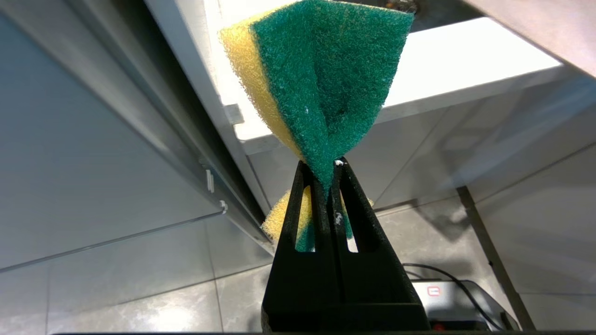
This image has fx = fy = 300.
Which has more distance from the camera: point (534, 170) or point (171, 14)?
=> point (534, 170)
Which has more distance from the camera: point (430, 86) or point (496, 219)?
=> point (496, 219)
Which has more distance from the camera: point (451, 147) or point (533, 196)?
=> point (533, 196)
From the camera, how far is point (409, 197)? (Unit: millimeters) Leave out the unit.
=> 1006
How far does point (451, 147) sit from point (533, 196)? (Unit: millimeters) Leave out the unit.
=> 371
